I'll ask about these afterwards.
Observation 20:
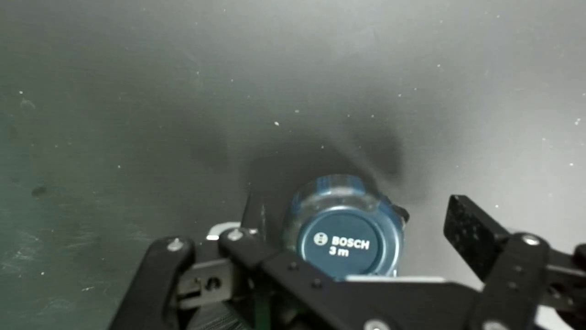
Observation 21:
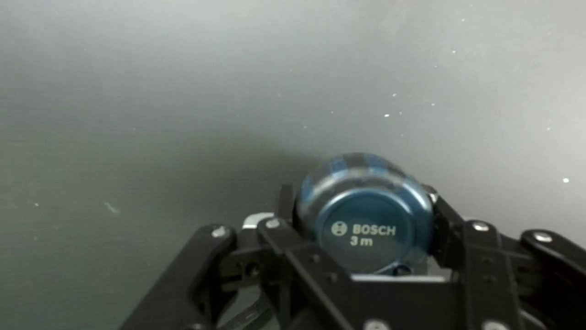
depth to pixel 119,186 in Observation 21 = 226 millimetres
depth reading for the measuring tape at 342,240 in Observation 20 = 161 millimetres
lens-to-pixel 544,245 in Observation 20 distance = 114 millimetres
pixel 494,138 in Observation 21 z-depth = 209 millimetres
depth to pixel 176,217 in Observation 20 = 201 millimetres
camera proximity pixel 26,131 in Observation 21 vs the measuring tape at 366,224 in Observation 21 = the measuring tape at 366,224 in Observation 21
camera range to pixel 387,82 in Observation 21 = 204 millimetres
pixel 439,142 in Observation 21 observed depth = 211 millimetres
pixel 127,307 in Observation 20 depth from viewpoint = 82 millimetres
